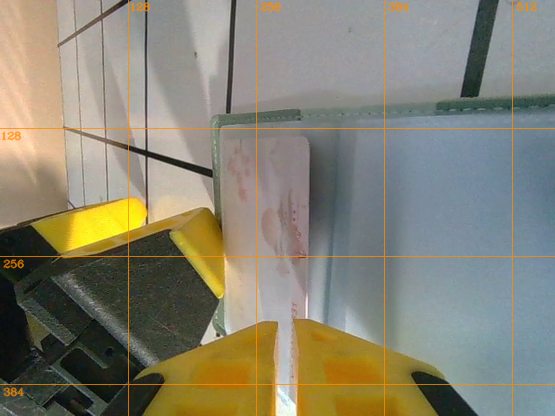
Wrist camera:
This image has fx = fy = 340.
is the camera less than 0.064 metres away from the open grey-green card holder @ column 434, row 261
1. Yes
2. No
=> 2.
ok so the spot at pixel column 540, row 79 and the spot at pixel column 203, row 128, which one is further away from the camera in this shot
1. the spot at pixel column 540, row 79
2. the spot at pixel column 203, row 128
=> 2.
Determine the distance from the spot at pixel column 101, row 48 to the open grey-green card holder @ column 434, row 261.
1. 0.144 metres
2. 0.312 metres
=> 2.
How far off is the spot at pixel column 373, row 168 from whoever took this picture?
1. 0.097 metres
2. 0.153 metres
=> 1.
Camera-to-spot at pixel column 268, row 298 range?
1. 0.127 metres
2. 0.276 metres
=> 1.
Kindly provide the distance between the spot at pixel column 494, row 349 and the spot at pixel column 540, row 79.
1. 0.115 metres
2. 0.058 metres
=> 2.
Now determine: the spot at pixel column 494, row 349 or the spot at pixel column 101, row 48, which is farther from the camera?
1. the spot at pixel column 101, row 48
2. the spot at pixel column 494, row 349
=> 1.
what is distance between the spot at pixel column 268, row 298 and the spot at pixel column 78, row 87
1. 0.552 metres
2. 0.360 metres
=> 2.
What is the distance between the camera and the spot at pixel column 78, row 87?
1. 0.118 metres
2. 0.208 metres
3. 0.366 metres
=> 3.
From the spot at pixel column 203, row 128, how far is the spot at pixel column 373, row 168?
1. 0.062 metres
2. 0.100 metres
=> 2.
